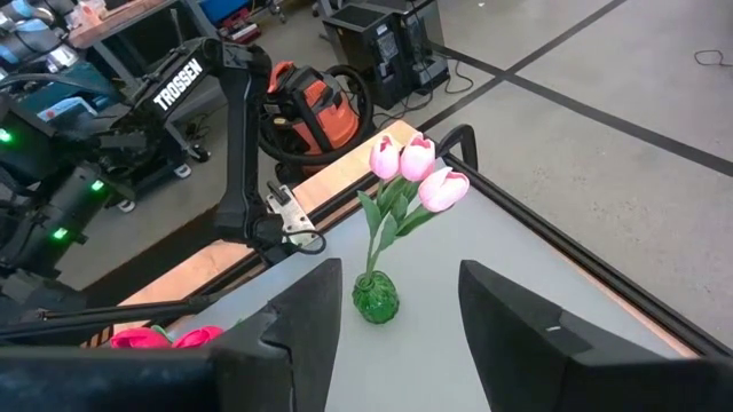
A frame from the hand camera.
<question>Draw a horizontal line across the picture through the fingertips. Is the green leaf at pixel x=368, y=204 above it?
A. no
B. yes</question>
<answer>B</answer>
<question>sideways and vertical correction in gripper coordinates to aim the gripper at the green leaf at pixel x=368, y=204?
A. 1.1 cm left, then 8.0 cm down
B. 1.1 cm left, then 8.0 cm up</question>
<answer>A</answer>
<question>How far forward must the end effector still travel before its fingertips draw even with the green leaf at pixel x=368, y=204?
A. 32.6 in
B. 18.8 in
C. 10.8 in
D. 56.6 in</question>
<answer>C</answer>
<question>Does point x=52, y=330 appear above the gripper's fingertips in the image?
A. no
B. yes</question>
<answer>A</answer>
